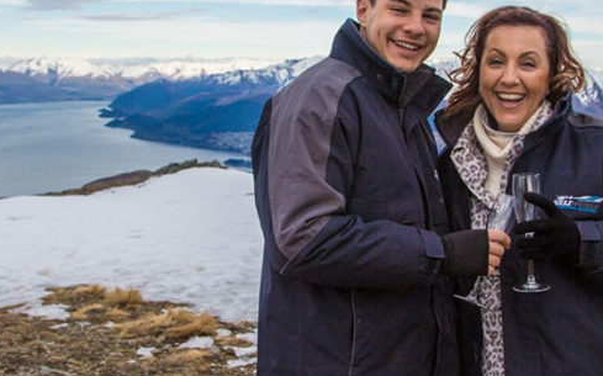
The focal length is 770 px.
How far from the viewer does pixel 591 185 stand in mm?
2408

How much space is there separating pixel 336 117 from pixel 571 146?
814 mm

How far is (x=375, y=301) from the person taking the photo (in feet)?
7.61

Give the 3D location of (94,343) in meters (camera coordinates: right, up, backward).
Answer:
(-1.86, -1.39, -6.91)

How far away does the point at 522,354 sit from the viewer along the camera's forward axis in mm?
2488

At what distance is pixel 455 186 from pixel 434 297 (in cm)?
43

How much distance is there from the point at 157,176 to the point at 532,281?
895 inches

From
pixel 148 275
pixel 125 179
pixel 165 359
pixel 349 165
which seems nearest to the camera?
pixel 349 165

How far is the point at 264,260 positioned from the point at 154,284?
7.32 metres

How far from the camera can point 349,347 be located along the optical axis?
7.60ft

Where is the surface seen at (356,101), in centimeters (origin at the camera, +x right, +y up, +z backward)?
(17, 26, -230)

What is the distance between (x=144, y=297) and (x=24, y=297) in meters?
1.44

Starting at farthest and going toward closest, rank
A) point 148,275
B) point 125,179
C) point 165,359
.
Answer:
point 125,179, point 148,275, point 165,359

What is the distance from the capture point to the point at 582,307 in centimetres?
241

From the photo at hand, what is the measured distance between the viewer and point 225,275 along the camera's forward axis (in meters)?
9.91

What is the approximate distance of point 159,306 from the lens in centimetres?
847

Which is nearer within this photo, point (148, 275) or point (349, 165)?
point (349, 165)

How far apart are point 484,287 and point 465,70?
0.78m

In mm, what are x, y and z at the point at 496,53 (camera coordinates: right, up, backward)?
(654, 451, -2566)

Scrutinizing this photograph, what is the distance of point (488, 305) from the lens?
255cm

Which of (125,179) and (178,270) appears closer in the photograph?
(178,270)

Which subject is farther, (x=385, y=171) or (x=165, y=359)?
(x=165, y=359)

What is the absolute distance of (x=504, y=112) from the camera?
2.58 meters
